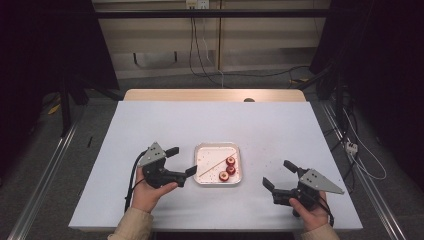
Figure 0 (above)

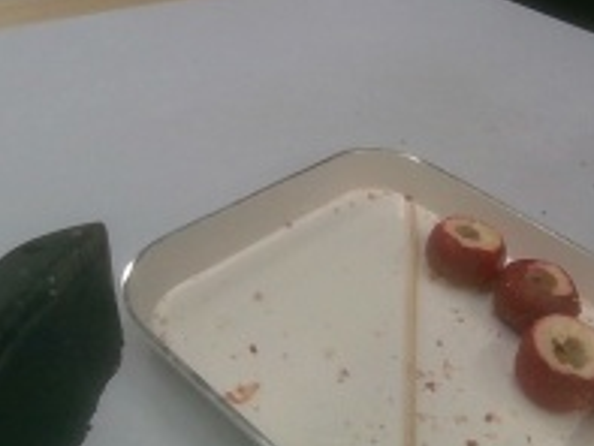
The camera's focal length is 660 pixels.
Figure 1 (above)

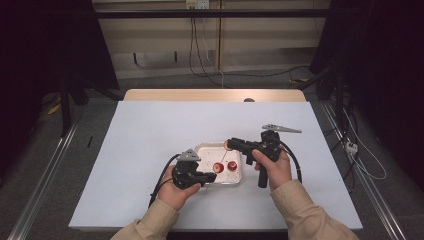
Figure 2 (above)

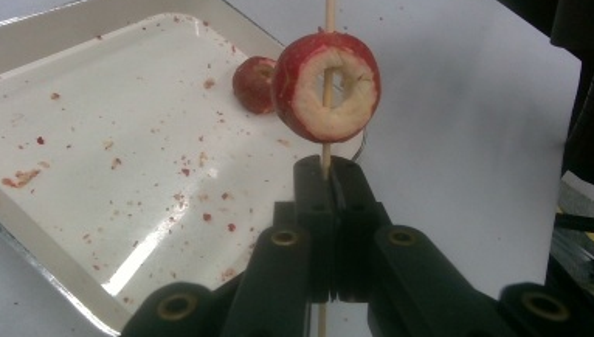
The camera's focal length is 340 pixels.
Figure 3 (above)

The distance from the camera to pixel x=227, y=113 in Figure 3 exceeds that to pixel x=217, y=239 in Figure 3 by 3 cm.
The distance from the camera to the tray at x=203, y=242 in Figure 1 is 24 cm.
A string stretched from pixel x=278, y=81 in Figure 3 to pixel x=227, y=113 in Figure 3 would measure 9 cm.
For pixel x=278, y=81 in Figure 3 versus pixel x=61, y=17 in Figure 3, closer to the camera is pixel x=278, y=81 in Figure 3.
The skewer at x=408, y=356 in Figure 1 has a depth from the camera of 22 cm.
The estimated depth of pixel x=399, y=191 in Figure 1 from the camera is 29 cm.
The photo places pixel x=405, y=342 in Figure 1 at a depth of 22 cm.
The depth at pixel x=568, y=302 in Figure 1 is 22 cm.
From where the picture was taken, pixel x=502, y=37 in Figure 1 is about 49 cm away.
